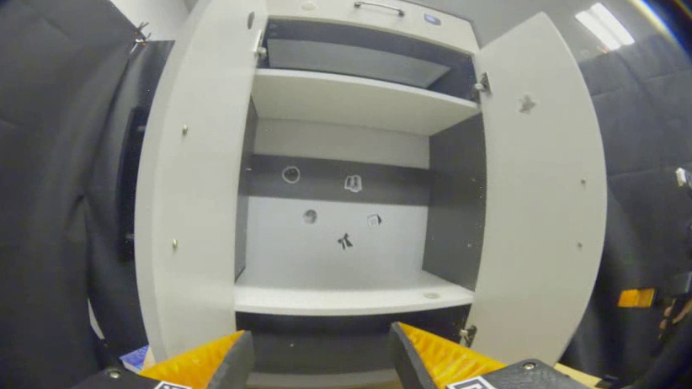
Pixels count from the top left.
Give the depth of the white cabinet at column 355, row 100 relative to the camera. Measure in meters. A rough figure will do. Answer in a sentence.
The range from the camera to the white cabinet at column 355, row 100 is 0.57 meters.

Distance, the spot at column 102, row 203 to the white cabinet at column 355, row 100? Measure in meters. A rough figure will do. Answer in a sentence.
From the spot at column 102, row 203 to the white cabinet at column 355, row 100 it is 0.95 meters.

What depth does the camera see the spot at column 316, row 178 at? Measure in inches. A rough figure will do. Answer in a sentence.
The spot at column 316, row 178 is at a depth of 28 inches.

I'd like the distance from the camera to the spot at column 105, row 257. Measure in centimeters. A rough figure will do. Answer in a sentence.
Measured from the camera, the spot at column 105, row 257 is 66 centimeters away.

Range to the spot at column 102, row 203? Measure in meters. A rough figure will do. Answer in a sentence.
In camera coordinates, the spot at column 102, row 203 has a depth of 0.68 meters.

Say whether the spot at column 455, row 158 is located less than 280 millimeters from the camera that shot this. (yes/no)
No

